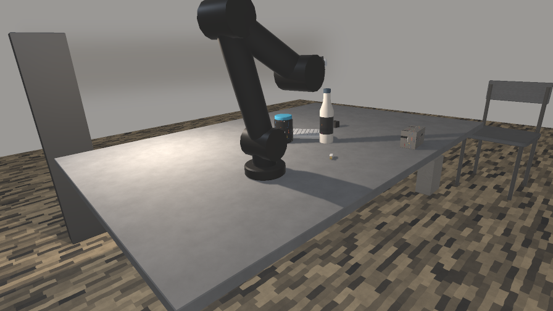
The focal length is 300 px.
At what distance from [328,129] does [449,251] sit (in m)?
1.157

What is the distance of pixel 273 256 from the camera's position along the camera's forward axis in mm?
629

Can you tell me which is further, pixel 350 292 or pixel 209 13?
pixel 350 292

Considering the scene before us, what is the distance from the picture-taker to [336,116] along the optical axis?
1831 mm

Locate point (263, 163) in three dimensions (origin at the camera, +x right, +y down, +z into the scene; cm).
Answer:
(-4.3, 2.5, 97.6)

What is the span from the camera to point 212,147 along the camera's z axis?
1337mm

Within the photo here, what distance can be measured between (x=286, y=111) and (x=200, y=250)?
1499 millimetres

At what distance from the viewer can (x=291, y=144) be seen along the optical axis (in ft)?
4.383

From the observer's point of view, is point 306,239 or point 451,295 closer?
point 306,239

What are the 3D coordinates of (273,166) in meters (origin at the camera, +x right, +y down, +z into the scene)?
(-0.011, 0.035, 0.989)

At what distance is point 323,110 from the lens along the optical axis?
1.286 meters

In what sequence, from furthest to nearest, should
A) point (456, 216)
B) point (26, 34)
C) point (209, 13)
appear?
point (456, 216) → point (26, 34) → point (209, 13)

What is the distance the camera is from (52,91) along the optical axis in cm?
175.3

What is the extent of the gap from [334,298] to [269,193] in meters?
0.902

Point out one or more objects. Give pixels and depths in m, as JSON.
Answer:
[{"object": "jar", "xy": [284, 124], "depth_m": 1.312}, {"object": "bottle", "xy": [326, 118], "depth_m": 1.289}]

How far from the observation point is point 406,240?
6.276 ft

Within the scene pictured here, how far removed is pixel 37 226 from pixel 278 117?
2105 millimetres

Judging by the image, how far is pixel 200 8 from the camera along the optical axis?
0.783 m
